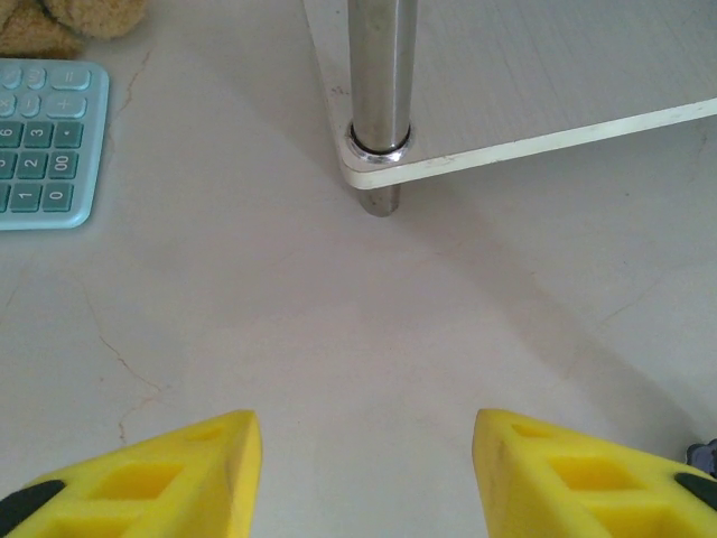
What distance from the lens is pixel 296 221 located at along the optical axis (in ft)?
0.852

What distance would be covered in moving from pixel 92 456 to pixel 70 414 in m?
0.026

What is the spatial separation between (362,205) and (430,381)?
4.19 inches

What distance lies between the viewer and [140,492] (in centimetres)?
7.3

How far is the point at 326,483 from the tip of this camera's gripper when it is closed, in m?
0.141

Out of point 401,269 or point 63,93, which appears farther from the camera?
point 63,93

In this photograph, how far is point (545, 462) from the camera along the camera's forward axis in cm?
6.8

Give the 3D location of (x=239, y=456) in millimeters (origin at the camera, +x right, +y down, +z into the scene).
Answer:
(-22, 35, 81)

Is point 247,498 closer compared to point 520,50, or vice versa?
point 247,498

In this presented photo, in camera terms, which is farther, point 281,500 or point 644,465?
point 281,500

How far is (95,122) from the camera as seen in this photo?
0.274 m

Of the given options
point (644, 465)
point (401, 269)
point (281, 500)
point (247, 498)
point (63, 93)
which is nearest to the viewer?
point (644, 465)

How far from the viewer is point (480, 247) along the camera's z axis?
0.251 meters

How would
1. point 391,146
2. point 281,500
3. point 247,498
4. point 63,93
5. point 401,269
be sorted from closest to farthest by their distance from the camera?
point 247,498, point 391,146, point 281,500, point 401,269, point 63,93

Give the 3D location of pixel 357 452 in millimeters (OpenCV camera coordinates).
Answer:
(-1, 91, 218)

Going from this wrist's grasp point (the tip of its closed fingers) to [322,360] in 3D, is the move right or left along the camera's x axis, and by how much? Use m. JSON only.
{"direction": "left", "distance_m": 0.021}

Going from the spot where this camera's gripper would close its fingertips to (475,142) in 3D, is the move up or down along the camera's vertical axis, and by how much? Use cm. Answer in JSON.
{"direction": "up", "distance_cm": 9.1}

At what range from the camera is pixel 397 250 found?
252 millimetres

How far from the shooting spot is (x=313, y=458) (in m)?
0.218

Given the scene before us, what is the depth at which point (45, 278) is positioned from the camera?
25.4 cm

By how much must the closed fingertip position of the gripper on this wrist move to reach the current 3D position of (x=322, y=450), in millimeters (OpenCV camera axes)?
(-20, 56, 126)

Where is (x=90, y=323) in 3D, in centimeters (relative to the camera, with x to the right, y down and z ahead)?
(-15.0, 3.1, 24.4)

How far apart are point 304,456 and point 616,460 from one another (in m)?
0.177

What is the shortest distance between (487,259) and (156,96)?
0.239 m

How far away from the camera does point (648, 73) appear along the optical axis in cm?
20.6

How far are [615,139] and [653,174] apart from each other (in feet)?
0.100

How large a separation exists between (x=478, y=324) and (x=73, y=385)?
0.721ft
